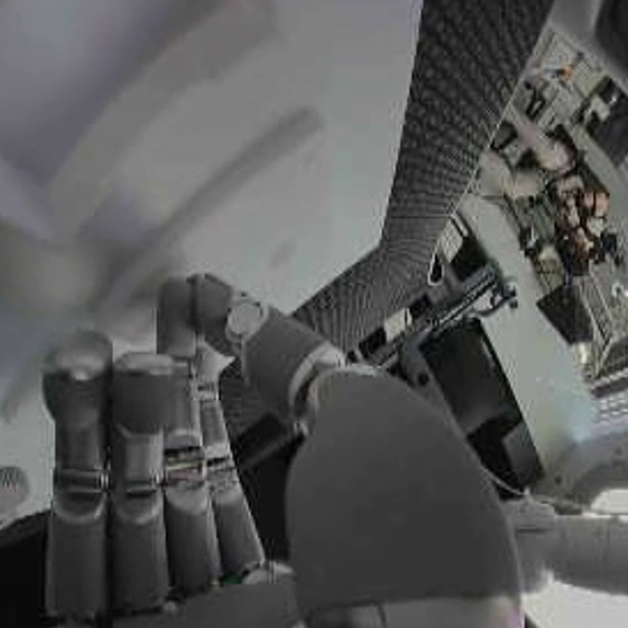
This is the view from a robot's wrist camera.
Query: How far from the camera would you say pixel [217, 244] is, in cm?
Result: 12.5 cm
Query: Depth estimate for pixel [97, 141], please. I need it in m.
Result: 0.064 m
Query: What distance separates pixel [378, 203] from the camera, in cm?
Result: 20.4 cm
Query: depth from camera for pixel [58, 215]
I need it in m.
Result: 0.069 m
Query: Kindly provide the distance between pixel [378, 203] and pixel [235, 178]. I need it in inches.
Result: 4.8 in
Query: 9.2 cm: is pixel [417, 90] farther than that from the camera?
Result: Yes
